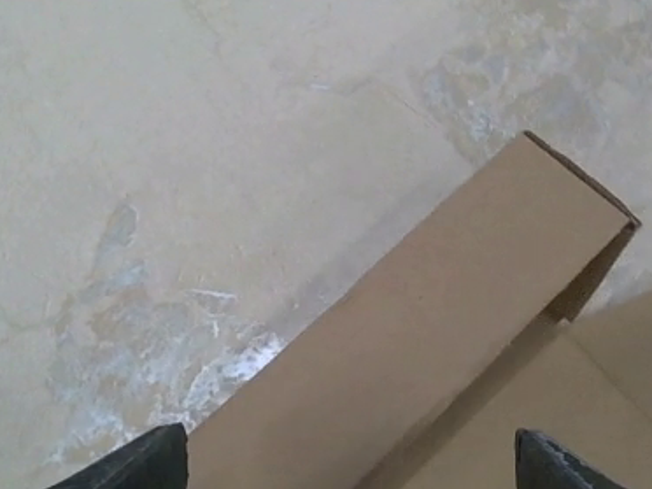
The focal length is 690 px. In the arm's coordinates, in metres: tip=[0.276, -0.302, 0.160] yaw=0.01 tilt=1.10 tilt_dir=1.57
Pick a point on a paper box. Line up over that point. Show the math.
Paper box: pixel (393, 377)
Spot straight below the gripper: (348, 460)
Gap right in the picture ≈ 0.013 m
Gap up in the picture ≈ 0.025 m
Picture right, in the arm's axes = (cos(yaw), sin(yaw)) = (cos(0.01), sin(0.01)) = (1.000, 0.010)
Picture up, in the arm's axes = (-sin(yaw), cos(yaw)) = (-0.010, 1.000)
Move = gap right · picture right + gap up · picture up = 0.013 · (1.000, 0.010) + 0.025 · (-0.010, 1.000) = (0.013, 0.025) m
New position = tip + move = (0.276, -0.302) + (0.013, 0.025) = (0.289, -0.277) m
Distance to move = √(0.013² + 0.025²) = 0.028 m
Lined up already (within 0.02 m)? 0.028 ≥ 0.02, so no
